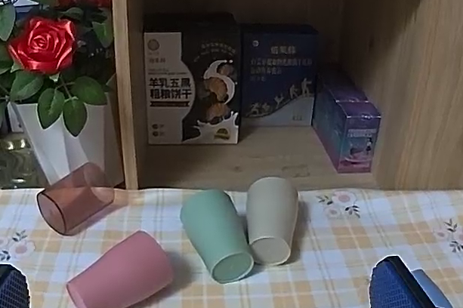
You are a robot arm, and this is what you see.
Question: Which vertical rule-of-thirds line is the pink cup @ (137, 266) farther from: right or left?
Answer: right

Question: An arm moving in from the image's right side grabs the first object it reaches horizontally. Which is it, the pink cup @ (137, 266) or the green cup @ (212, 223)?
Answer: the green cup

